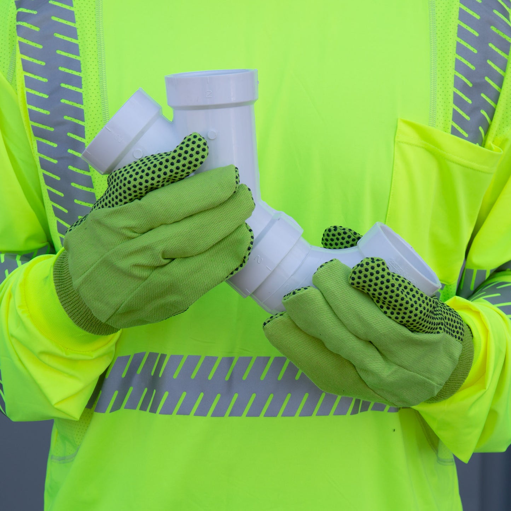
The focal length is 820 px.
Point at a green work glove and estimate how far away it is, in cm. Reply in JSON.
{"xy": [372, 334], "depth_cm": 61.6}
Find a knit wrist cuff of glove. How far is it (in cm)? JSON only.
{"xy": [75, 300], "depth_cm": 65.1}
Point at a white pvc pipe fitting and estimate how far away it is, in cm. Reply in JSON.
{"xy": [238, 146], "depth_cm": 63.2}
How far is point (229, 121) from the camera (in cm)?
62.1
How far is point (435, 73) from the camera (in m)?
0.726
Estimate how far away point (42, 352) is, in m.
0.681
